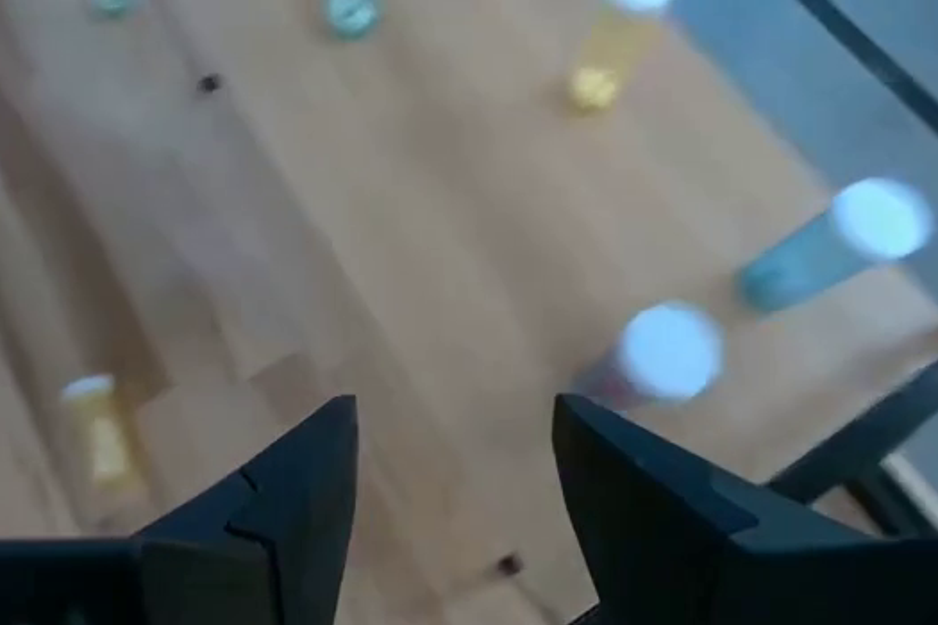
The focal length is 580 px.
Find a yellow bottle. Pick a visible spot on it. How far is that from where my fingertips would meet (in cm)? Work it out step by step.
Where the fingertips would meet: at (465, 417), depth ≈ 10.9 cm
Yellow bottle: at (622, 33), depth ≈ 21.6 cm
Ahead = object depth - fingertip depth = 21.6 - 10.9 = 10.7 cm
Right of the fingertips ≈ 7.0 cm
Down from the fingertips ≈ -12.6 cm
Straight-line distance = sqrt(ahead^2 + right^2 + down^2) = sqrt(10.7^2 + 7.0^2 + (-12.6)^2) = 18.0 cm
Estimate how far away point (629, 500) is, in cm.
7.7
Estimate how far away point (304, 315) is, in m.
0.39
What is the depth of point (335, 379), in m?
0.37
